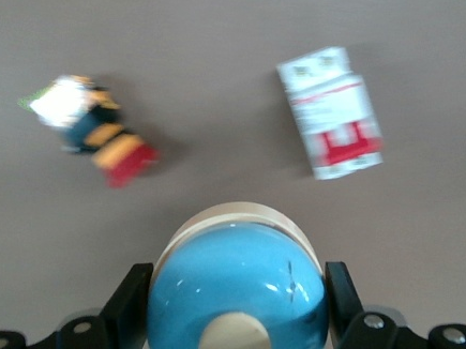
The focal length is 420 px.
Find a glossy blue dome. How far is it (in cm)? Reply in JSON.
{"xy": [245, 268], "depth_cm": 12.3}
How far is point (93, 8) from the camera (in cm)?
28.1
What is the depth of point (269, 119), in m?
0.29
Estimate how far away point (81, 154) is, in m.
0.30
